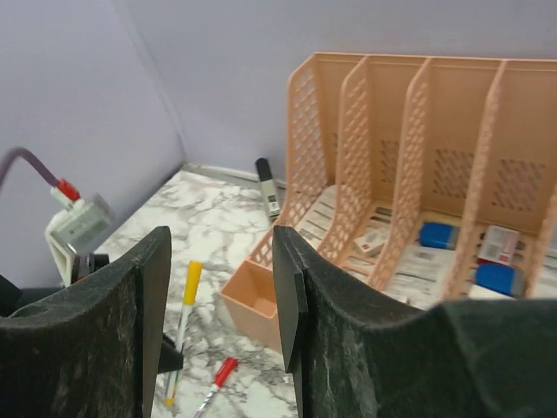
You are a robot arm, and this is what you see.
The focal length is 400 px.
To centre the organiser at (416, 140) in view, should the wrist camera pan right or left?
[A] left
[B] right
[B]
After turning this image 90 degrees to the left, is the organiser at (416, 140) in the top or bottom half?
[A] top
[B] bottom
[A]
